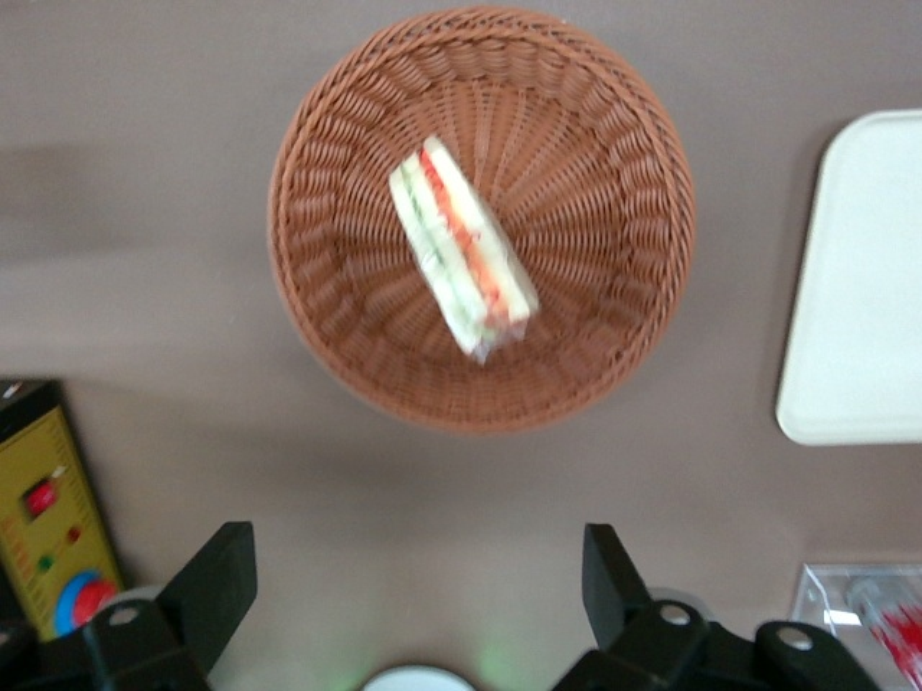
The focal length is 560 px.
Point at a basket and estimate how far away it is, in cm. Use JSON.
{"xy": [562, 137], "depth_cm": 39.4}
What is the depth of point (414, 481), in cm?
52.9
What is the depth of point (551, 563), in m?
0.560
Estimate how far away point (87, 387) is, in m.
0.503
